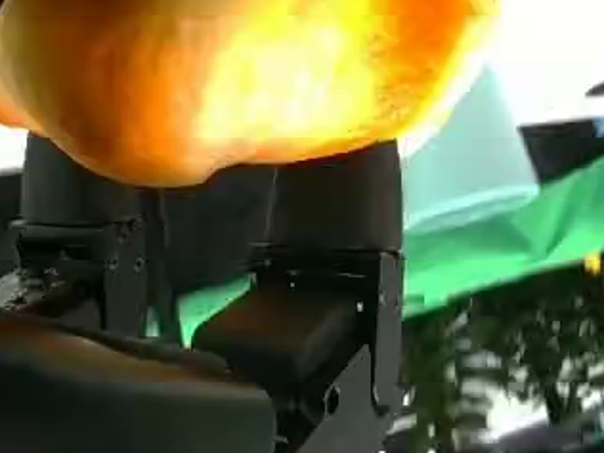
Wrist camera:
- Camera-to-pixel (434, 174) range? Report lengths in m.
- Approx. 0.4 m.
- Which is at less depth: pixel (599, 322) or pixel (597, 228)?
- Pixel (597, 228).
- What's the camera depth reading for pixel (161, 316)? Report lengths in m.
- Approx. 0.8 m.
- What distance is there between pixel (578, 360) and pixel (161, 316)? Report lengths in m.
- Approx. 3.8 m.
